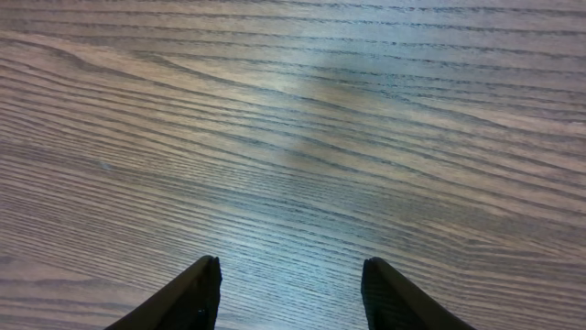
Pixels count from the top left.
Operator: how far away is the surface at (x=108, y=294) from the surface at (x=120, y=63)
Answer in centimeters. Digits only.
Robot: 16.6
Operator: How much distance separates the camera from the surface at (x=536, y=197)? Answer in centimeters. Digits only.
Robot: 16.0
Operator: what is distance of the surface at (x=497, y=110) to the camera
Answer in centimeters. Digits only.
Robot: 15.3
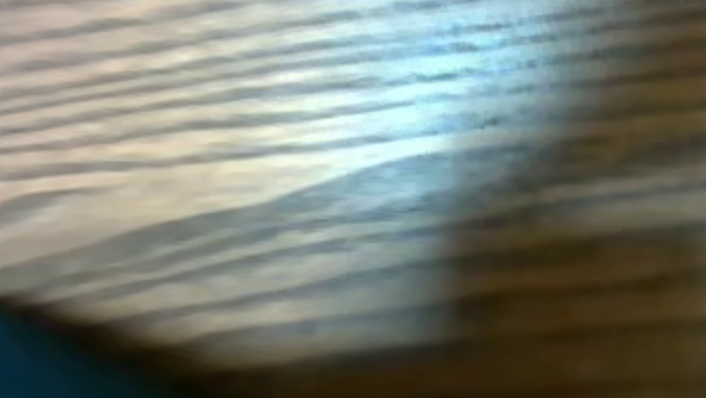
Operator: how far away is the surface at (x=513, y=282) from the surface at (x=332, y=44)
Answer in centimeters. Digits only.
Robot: 5.3
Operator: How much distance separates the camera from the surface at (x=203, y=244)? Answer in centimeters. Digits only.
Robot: 14.4
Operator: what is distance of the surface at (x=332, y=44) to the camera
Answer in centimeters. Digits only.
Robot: 12.5
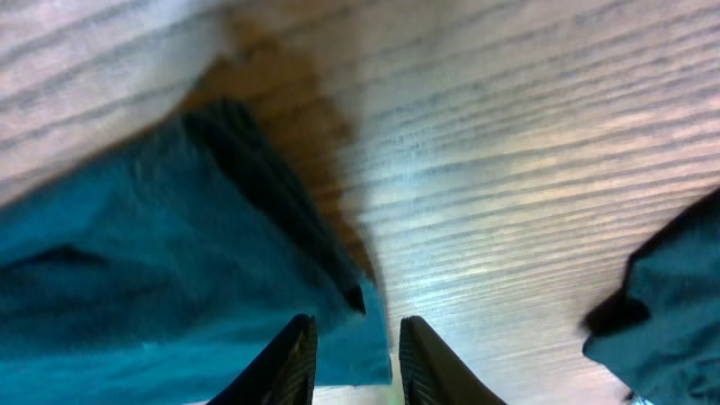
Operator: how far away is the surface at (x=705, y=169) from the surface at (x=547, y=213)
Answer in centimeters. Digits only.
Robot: 5.6
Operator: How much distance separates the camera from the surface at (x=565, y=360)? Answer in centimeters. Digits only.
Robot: 24.0
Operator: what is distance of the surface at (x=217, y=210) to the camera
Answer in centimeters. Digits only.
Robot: 11.9
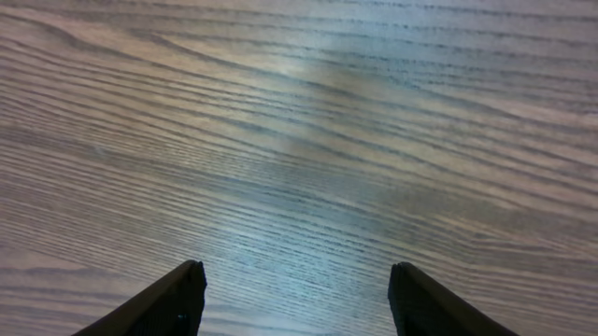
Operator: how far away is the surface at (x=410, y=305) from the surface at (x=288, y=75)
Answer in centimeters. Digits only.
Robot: 12.4
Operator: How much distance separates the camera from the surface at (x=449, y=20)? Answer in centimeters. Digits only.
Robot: 14.5
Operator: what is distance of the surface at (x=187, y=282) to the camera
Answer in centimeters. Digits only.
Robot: 8.2
